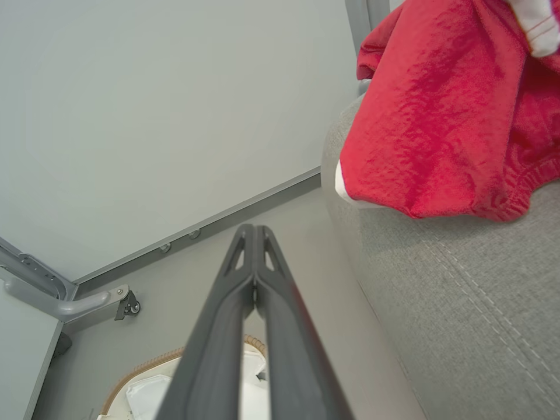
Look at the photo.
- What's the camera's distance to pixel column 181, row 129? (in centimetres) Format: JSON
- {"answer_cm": 60.0}
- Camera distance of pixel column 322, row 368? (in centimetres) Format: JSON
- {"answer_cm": 5.8}
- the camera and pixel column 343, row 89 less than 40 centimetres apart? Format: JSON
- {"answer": false}
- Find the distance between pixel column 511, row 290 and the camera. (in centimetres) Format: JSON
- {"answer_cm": 17.6}
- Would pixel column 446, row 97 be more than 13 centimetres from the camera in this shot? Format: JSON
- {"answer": true}
